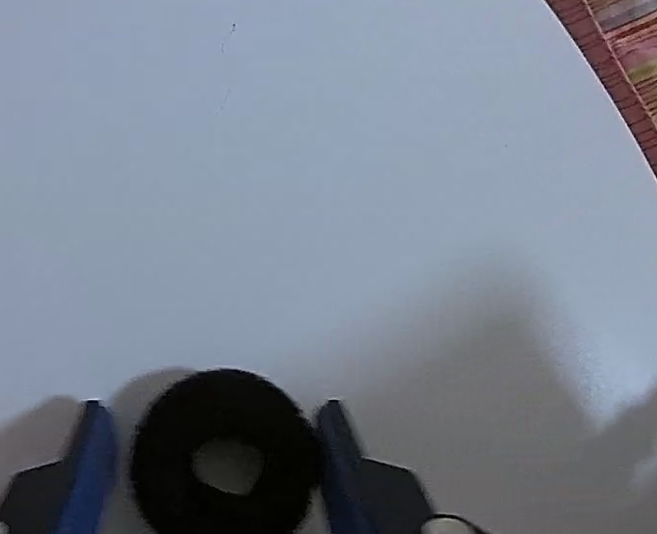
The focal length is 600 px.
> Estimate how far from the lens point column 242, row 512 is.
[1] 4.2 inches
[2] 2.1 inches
1
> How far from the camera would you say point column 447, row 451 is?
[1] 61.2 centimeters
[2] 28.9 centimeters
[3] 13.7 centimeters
3
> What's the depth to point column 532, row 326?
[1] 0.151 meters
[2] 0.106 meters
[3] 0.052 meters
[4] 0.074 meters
1
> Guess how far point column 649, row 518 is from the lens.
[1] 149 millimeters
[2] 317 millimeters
1
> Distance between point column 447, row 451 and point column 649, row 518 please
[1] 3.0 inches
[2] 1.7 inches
1
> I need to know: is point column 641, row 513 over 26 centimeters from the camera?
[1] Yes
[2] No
2
